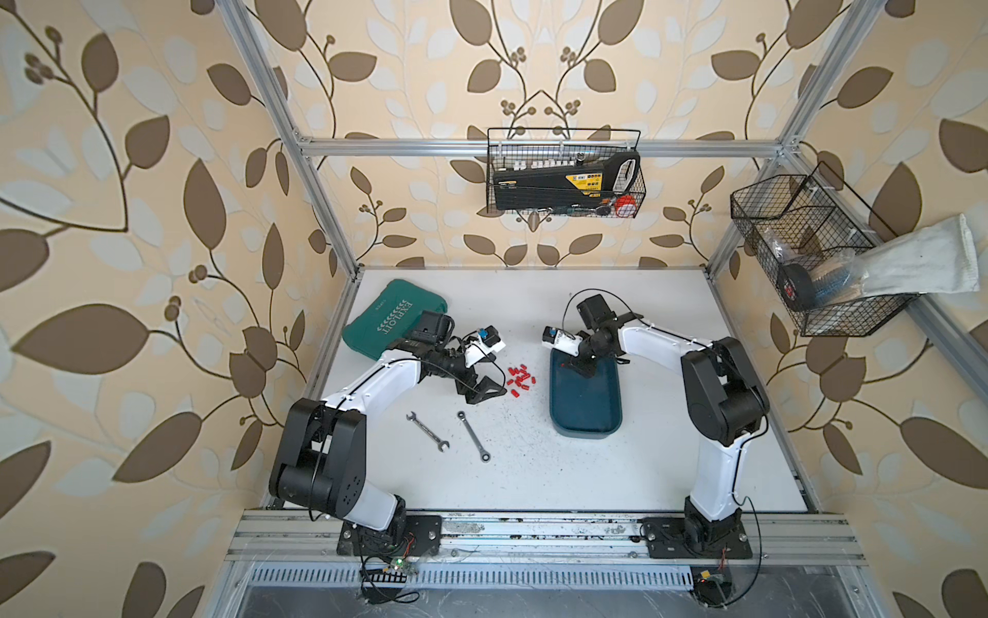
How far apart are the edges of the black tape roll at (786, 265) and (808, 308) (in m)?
0.09
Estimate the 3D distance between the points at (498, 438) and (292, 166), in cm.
84.7
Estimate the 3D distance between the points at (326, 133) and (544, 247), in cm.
66.8
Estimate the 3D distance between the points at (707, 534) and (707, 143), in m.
0.85
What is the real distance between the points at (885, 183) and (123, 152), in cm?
125.3
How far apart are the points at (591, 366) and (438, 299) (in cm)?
47.2
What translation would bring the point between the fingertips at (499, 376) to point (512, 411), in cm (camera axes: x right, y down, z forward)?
3.0, 10.3, 8.3
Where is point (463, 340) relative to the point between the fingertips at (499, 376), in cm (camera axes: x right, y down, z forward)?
-7.0, -8.8, -8.8
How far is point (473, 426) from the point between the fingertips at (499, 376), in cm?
15.8
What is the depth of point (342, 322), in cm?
113.1
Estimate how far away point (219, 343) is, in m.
0.72
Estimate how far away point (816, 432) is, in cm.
85.3
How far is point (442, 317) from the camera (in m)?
0.74
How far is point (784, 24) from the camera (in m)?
0.76
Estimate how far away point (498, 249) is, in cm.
121.2
